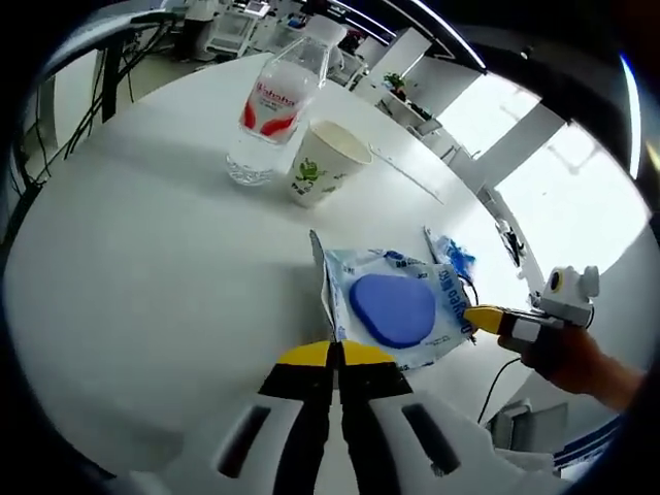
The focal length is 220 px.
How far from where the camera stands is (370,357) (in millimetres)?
87

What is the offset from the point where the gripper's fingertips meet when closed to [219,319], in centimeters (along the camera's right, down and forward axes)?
(-8.1, 0.1, 0.8)

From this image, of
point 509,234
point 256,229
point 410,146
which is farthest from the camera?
point 509,234

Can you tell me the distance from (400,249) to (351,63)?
298.3 centimetres

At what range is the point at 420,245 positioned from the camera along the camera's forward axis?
0.348m

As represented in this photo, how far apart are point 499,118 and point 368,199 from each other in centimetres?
397.6

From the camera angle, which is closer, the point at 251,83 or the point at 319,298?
the point at 319,298

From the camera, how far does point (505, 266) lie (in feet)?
2.645

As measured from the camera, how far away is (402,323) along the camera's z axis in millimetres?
182

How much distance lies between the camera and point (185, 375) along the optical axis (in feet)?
0.317

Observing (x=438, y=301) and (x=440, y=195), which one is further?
(x=440, y=195)

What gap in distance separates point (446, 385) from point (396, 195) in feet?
1.101

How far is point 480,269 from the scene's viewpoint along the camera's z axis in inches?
19.54

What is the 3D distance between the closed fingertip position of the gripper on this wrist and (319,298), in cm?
6.7

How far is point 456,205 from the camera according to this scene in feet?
2.227

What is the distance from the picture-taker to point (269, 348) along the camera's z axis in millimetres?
142

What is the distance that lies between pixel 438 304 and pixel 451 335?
4.0cm

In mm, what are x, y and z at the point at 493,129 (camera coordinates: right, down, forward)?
(2599, -1929, 2506)

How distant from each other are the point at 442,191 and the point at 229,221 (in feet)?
2.242

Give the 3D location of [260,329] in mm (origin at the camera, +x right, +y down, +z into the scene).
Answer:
(-56, 62, 146)

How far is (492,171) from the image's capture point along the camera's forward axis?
7.843 ft

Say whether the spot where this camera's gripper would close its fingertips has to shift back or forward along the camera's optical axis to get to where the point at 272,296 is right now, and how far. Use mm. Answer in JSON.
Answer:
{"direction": "forward", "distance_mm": 41}

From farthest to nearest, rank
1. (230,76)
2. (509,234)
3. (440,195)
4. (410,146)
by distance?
(509,234) > (410,146) > (440,195) > (230,76)

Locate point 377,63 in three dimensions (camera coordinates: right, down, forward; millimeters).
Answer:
(1047, -4601, 3970)

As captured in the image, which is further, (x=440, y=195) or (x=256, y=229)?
(x=440, y=195)

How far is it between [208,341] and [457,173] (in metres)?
1.946

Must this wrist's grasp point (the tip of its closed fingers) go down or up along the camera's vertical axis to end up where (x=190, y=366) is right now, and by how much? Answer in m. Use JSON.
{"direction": "down", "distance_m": 0.029}
